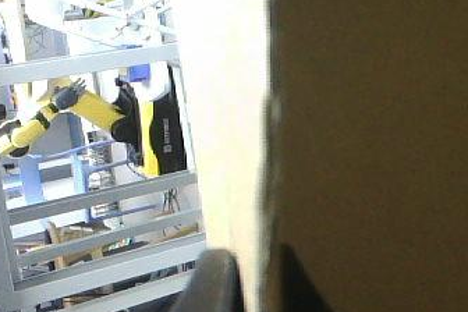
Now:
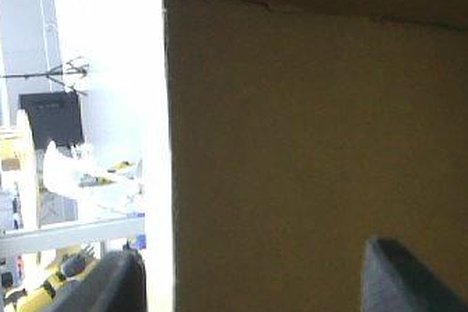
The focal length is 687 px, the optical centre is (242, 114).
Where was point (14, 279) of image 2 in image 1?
[8, 111]
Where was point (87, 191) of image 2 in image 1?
[76, 24]
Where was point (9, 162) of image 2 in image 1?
out of view
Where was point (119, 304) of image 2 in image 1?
on the gripper
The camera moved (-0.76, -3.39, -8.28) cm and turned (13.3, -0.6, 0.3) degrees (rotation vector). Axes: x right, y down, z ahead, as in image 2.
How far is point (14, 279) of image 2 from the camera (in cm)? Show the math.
In image 1: (8, 111)
Lens distortion: small
With the camera's turn undone = (8, 111) rotated by (-13.3, 0.6, -0.3) degrees = (10, 274)
Shift in y = 274 - 279 = -5 px, too small to triangulate
Depth ~ 533.4 cm
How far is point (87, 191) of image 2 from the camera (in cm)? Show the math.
In image 1: (76, 24)
Lens distortion: small
With the camera's turn undone = (76, 24) rotated by (-13.3, 0.6, -0.3) degrees = (84, 185)
Shift in y = 185 - 191 = -6 px, too small to triangulate
Depth ~ 320.8 cm
